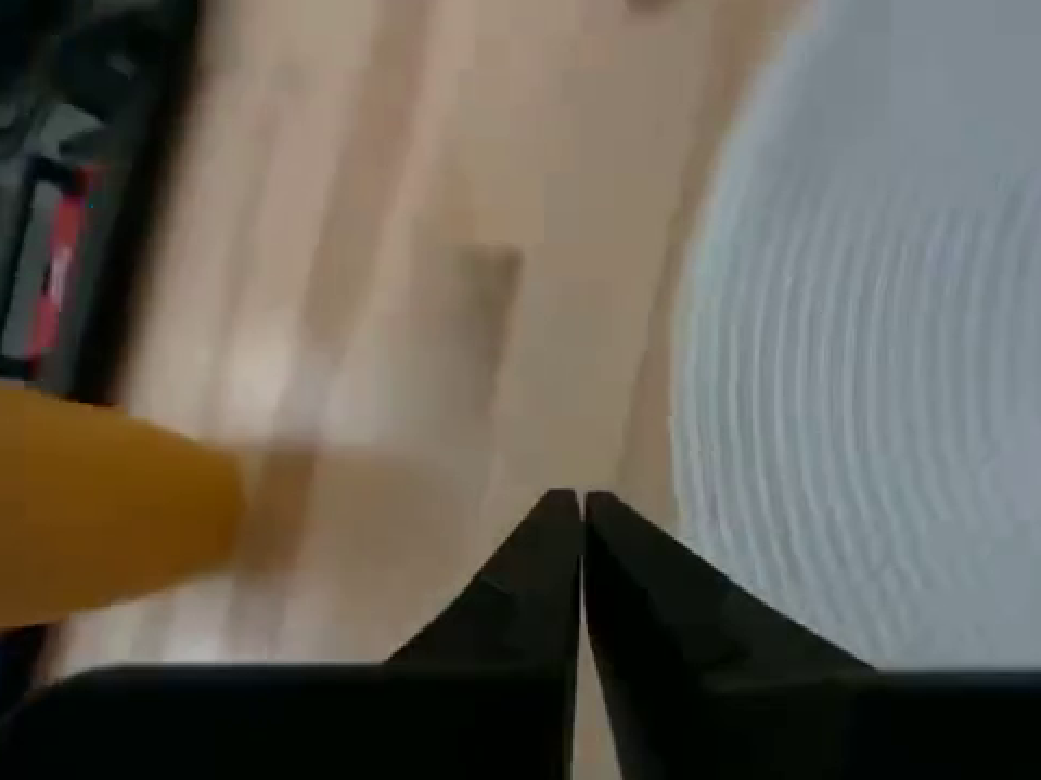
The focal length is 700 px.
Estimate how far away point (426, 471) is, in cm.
23.7
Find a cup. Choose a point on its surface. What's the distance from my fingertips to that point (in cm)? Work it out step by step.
Where the fingertips would meet: at (581, 519), depth ≈ 11.0 cm
Cup: at (24, 508), depth ≈ 19.0 cm
Ahead = object depth − fingertip depth = 19.0 − 11.0 = 8.0 cm
Right of the fingertips ≈ -14.4 cm
Down from the fingertips ≈ 1.1 cm
Straight-line distance = √(ahead² + right² + down²) = √(8.0² + (-14.4)² + 1.1²) = 16.5 cm
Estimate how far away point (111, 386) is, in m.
0.321
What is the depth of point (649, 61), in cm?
22.5
